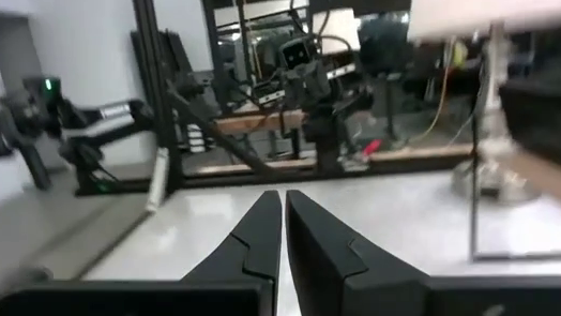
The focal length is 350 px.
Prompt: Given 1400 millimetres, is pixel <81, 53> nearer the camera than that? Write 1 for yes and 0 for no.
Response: 0

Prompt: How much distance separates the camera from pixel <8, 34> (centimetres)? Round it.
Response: 313 centimetres

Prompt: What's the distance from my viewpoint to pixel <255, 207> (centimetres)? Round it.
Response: 9 centimetres

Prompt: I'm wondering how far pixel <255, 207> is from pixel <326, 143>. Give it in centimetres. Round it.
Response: 68 centimetres

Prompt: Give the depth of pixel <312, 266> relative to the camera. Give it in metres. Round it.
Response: 0.08 metres

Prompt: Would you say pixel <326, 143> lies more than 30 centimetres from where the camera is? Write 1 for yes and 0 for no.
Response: 1

